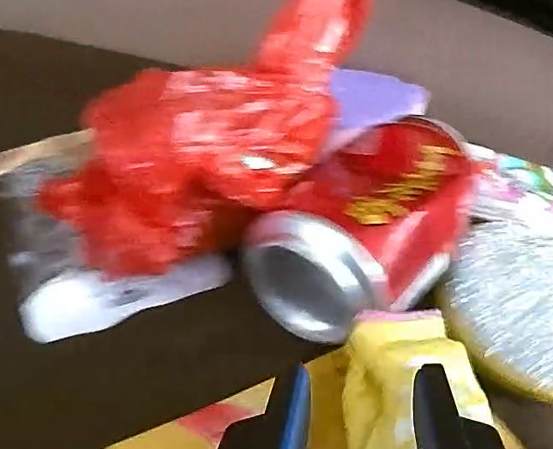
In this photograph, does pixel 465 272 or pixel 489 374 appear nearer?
pixel 489 374

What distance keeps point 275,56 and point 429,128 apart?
7.6 cm

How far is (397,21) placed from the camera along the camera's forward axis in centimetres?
29.6

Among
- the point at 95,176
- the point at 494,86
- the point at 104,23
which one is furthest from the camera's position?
the point at 104,23

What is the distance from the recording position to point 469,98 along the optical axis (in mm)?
313

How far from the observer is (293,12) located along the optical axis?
21.0 cm

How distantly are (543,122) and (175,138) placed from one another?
0.811 ft

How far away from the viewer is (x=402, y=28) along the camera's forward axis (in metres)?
0.297

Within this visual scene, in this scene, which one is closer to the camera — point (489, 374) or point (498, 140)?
point (489, 374)

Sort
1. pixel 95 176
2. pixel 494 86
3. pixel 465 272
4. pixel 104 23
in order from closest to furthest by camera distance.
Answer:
1. pixel 95 176
2. pixel 465 272
3. pixel 494 86
4. pixel 104 23

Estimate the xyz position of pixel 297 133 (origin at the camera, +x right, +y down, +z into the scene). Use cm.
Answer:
(0.8, -3.6, 20.4)

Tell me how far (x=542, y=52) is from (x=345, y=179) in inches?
6.91

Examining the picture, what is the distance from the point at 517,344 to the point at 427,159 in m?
0.084

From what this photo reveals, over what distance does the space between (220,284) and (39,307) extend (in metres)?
0.078

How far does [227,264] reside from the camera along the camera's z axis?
0.758 feet

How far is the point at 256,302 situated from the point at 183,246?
0.042 metres

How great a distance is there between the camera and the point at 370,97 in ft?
0.977

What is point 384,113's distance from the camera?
0.290 m

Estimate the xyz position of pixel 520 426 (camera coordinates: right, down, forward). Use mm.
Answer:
(97, 83, 186)

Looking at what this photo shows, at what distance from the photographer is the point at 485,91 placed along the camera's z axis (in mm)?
306

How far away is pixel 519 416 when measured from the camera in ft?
0.619

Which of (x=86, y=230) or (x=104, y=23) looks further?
(x=104, y=23)

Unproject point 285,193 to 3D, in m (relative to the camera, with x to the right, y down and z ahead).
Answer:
(0.003, -0.011, 0.194)
